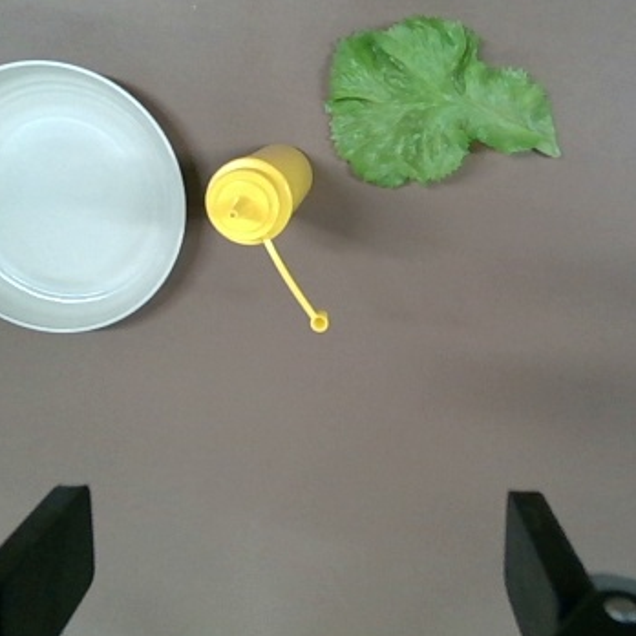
Input: Which horizontal direction in the camera image points from the leaf toward the yellow squeeze bottle at [256, 192]: right or left?
Output: left
Input: With a barrier placed midway between the yellow squeeze bottle at [256, 192] and the leaf, which side of it in the image, right or left, would the arm reach to grab the yellow squeeze bottle at [256, 192]?
Output: left
